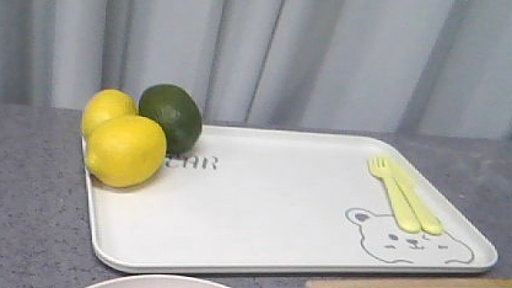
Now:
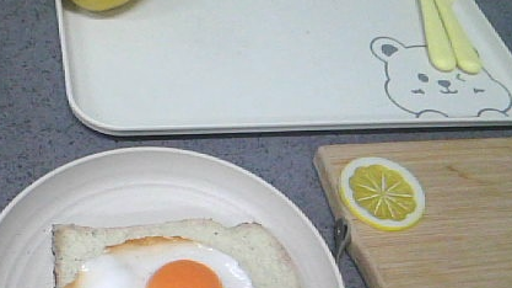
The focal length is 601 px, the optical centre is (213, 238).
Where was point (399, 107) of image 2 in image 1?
[375, 258]
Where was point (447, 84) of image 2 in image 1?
[414, 242]
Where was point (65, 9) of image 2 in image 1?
[93, 185]
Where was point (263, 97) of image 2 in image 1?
[256, 248]
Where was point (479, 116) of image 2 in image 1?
[445, 265]
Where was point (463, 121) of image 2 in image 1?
[432, 268]
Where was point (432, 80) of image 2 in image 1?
[402, 239]
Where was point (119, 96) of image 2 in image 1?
[135, 246]
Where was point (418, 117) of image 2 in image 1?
[392, 265]
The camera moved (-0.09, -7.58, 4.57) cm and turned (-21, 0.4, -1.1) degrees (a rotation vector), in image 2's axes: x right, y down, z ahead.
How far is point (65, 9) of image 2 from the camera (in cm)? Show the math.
Match in image 1: (93, 185)
Lens distortion: small
Without the rotation = (93, 185) rotated by (21, -0.4, 1.1) degrees = (79, -59)
Shift in y = -59 - 9 = -68 px
Pixels from centre = -59 - 238 = -297 px
Depth = (focal length * move down - pixels from centre * move ahead) / shift = (601 * (-7.58) - (-297) * 4.57) / (-68) = (-4555.58 - (-1357.29)) / (-68) = -3198.29 / (-68) = 47.0 cm
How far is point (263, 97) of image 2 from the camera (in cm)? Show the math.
Match in image 1: (256, 248)
Lens distortion: small
Without the rotation = (256, 248) rotated by (21, -0.4, 1.1) degrees = (256, 20)
Shift in y = 20 - 97 = -77 px
Pixels from centre = 20 - 238 = -218 px
Depth = (focal length * move down - pixels from centre * move ahead) / shift = (601 * (-7.58) - (-218) * 4.57) / (-77) = (-4555.58 - (-996.26)) / (-77) = -3559.32 / (-77) = 46.2 cm
